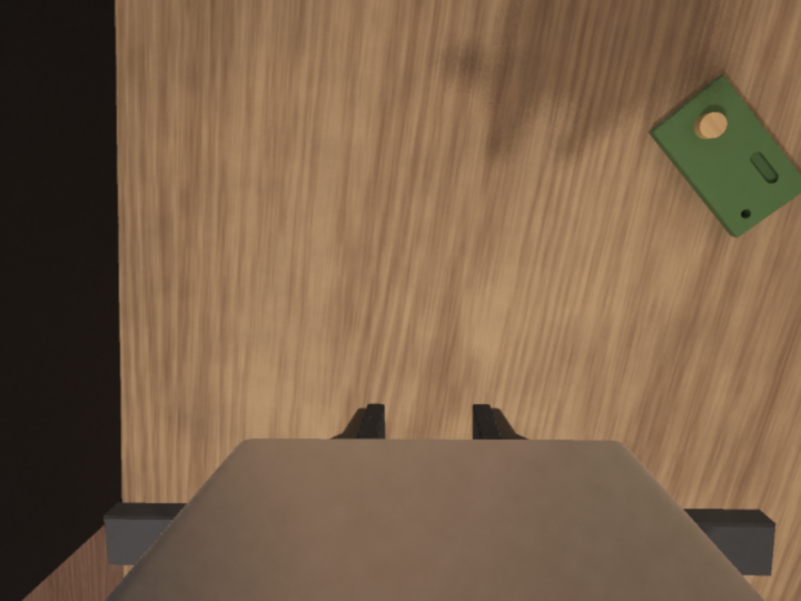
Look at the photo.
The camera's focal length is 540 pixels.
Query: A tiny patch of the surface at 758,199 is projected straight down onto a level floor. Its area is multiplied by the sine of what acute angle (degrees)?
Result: 90
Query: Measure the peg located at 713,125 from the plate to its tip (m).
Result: 0.01
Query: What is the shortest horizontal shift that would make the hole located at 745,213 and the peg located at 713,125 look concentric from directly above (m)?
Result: 0.05
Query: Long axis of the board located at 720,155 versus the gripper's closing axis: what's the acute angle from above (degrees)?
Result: 50
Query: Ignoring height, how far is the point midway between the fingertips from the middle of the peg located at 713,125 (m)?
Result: 0.16
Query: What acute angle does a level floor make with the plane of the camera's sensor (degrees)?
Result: 17
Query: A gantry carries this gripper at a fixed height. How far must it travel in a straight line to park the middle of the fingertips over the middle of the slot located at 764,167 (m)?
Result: 0.17
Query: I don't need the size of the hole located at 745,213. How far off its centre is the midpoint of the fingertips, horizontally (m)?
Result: 0.16
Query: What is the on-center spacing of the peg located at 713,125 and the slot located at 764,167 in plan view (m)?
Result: 0.04
